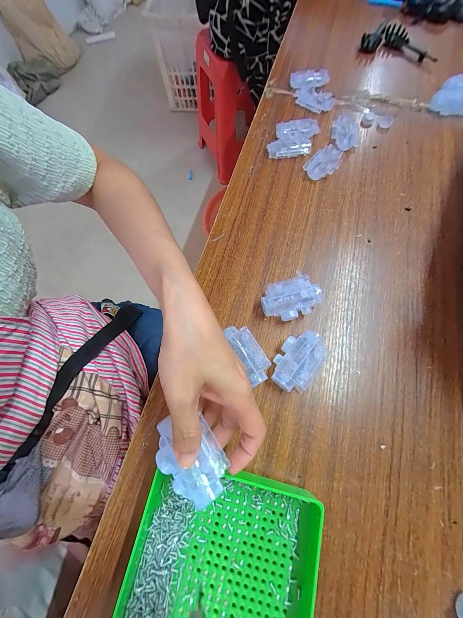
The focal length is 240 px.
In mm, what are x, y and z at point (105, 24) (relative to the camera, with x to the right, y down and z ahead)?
(-777, -1750, 1496)

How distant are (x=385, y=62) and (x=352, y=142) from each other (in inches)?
10.17

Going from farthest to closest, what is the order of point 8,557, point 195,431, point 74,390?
point 8,557 > point 74,390 > point 195,431

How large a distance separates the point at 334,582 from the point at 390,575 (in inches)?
1.99

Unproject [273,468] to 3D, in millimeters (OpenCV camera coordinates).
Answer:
(43, 165, 250)

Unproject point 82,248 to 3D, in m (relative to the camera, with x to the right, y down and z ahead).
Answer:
(-0.659, -0.269, 1.077)

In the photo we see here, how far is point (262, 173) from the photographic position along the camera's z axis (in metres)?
0.380

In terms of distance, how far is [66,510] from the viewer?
33.4cm

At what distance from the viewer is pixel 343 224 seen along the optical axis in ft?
1.134

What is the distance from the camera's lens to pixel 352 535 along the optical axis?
0.750ft

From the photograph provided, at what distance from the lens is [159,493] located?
233 mm

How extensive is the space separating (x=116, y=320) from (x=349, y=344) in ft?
1.110

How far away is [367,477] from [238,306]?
0.738 ft

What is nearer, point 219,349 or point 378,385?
point 219,349

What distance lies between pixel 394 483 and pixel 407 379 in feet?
0.344

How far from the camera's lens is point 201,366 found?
6.75 inches

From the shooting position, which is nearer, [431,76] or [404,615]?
[404,615]

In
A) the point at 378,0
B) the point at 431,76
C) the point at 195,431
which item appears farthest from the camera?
the point at 378,0

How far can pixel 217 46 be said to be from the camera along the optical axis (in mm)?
804

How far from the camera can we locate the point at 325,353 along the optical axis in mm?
260

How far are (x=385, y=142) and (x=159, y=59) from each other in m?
1.402

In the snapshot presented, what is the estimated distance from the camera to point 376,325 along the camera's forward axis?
29.7 centimetres

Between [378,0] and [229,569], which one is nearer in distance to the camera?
[229,569]
